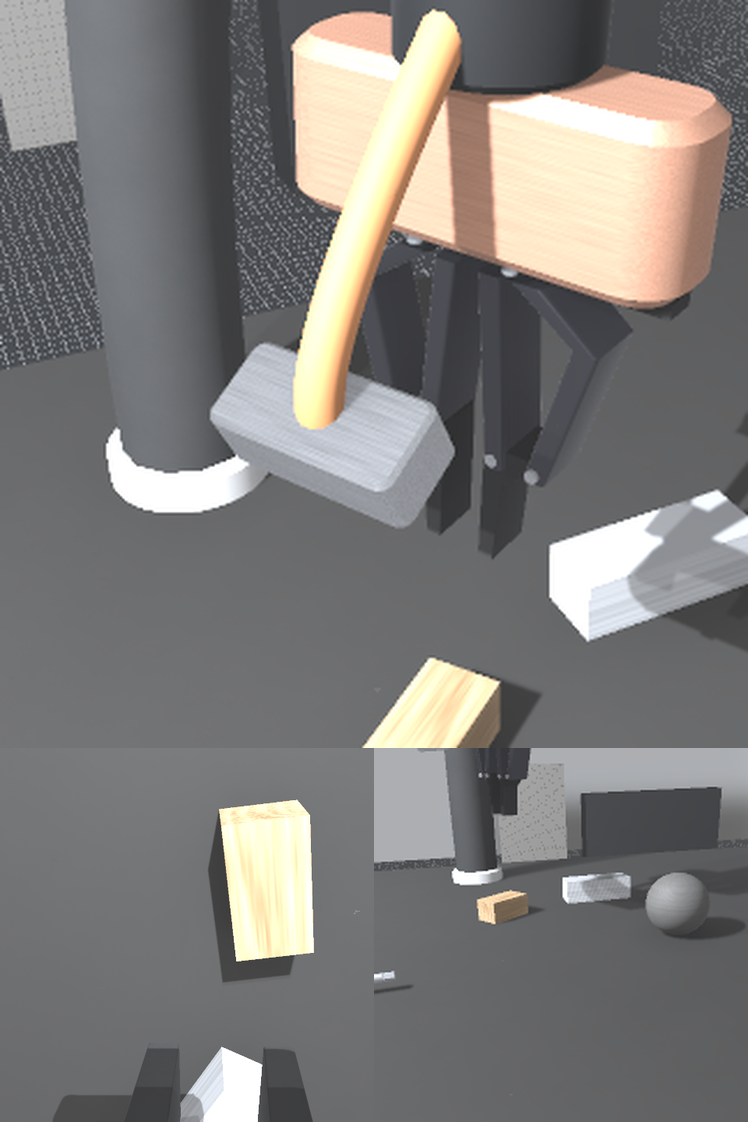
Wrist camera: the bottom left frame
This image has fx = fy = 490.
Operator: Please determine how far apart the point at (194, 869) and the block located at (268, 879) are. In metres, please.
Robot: 0.040 m
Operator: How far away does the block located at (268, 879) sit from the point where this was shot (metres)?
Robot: 0.187 m
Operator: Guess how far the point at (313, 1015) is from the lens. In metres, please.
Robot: 0.248 m
